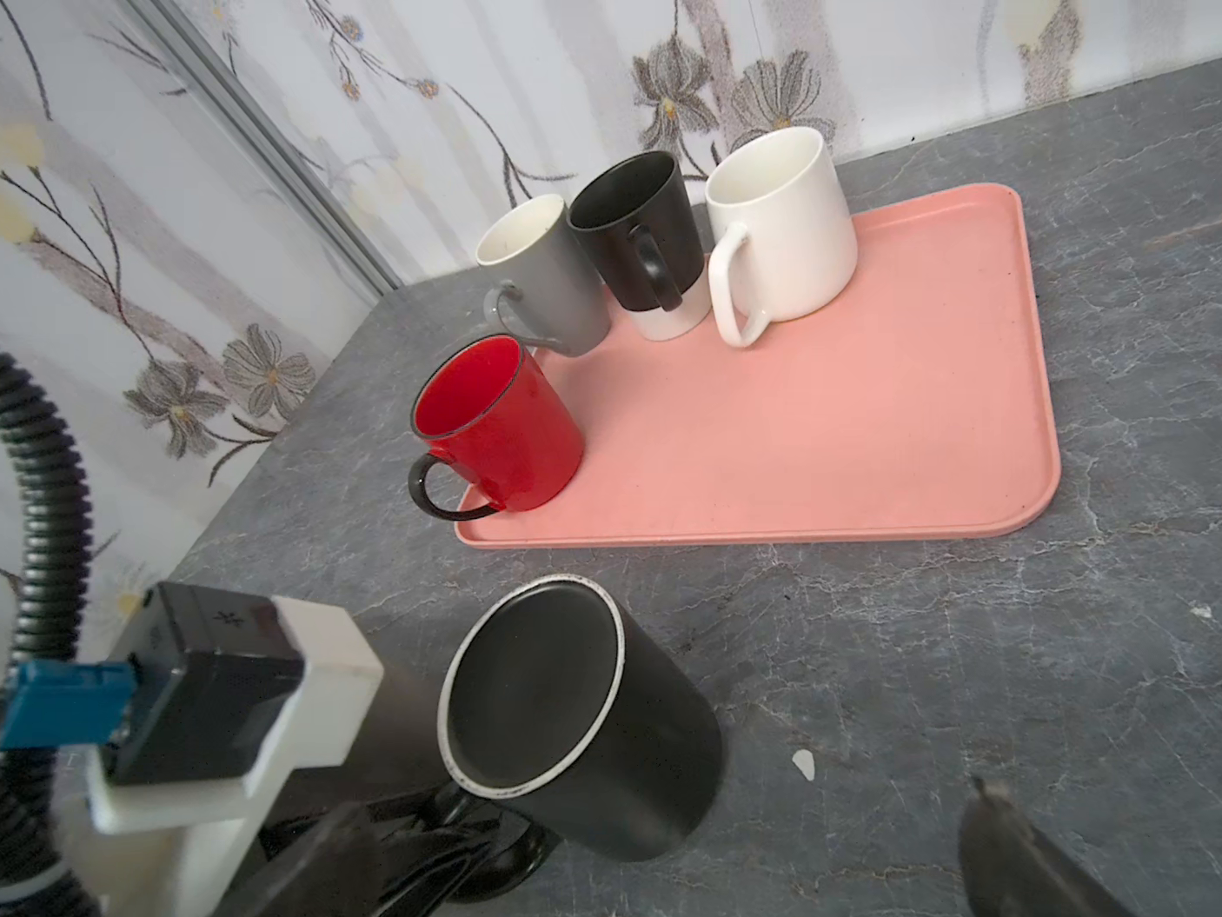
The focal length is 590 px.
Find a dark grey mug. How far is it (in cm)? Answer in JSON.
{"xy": [548, 288], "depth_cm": 45.4}
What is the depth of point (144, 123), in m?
0.630
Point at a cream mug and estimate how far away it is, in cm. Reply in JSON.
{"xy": [786, 255], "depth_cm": 38.0}
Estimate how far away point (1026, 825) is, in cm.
8.6
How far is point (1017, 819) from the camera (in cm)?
8.8
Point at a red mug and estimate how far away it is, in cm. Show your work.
Location: (490, 415)
Edge pixels: (408, 487), (554, 392)
Apparent span = sqrt((554 - 408)^2 + (487 - 392)^2) = 174 px
Real span: about 10.9 cm
Depth = focal length * real span / apparent span = 590 * 10.9 / 174 = 37.0 cm
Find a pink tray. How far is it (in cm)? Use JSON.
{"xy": [873, 425], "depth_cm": 33.9}
